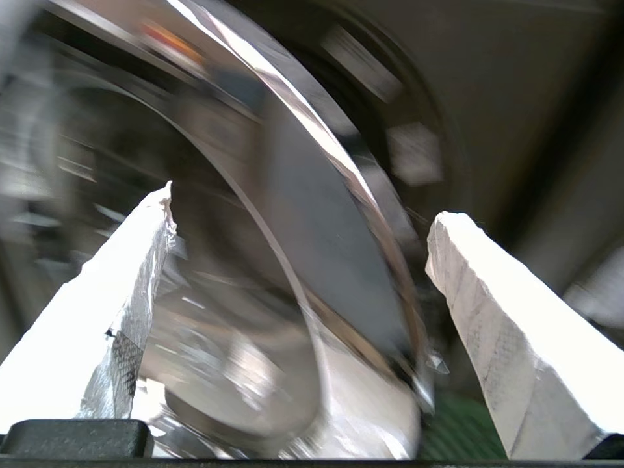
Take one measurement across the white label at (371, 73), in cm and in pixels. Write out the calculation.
True size ≈ 8.7 cm
Opposite edges: (330, 33), (394, 96)
Size in the image = sqrt((394 - 330)^2 + (96 - 33)^2) = 90 px
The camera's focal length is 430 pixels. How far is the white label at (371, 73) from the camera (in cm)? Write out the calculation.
Depth = focal length * true size / size in the image = 430 * 8.7 / 90 = 41.6 cm
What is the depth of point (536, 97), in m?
0.404
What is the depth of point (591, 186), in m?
0.453
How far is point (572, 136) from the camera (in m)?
0.430
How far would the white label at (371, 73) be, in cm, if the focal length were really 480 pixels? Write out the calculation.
Depth = focal length * true size / size in the image = 480 * 8.7 / 90 = 46.4 cm
